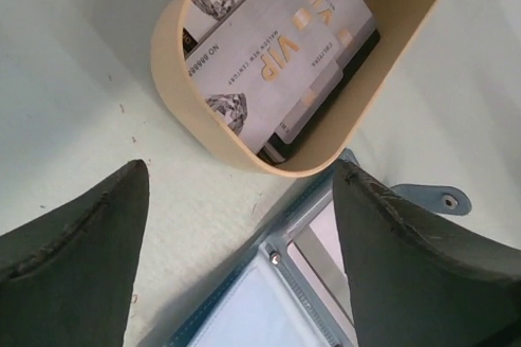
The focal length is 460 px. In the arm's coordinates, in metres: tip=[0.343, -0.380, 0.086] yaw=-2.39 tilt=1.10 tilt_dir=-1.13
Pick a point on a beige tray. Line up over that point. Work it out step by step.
Beige tray: at (398, 1)
Where the gripper would land: (158, 169)
Offset right in the picture ≈ 0.134 m
Offset up in the picture ≈ 0.098 m
Picture right, in the arm's axes = (cos(yaw), sin(yaw)) = (cos(-2.39), sin(-2.39)) = (-0.731, -0.683)
Picture up, in the arm's axes = (-sin(yaw), cos(yaw)) = (0.683, -0.731)
Move = offset right · picture right + offset up · picture up = 0.134 · (-0.731, -0.683) + 0.098 · (0.683, -0.731) = (-0.031, -0.163) m
Goal = tip + move = (0.343, -0.380) + (-0.031, -0.163) = (0.312, -0.543) m
Length of the move = √((-0.031)² + (-0.163)²) = 0.166 m
Lined up to begin with (within 0.02 m)? 0.166 ≥ 0.02, so no
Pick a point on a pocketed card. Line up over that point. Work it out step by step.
Pocketed card: at (262, 58)
Where the gripper would land: (158, 169)
Offset right in the picture ≈ 0.041 m
Offset up in the picture ≈ 0.052 m
Picture right, in the arm's axes = (cos(yaw), sin(yaw)) = (cos(-2.39), sin(-2.39)) = (-0.731, -0.683)
Picture up, in the arm's axes = (-sin(yaw), cos(yaw)) = (0.683, -0.731)
Move = offset right · picture right + offset up · picture up = 0.041 · (-0.731, -0.683) + 0.052 · (0.683, -0.731) = (0.006, -0.066) m
Goal = tip + move = (0.343, -0.380) + (0.006, -0.066) = (0.349, -0.446) m
Length of the move = √(0.006² + (-0.066)²) = 0.066 m
Lined up to begin with (within 0.02 m)? 0.066 ≥ 0.02, so no
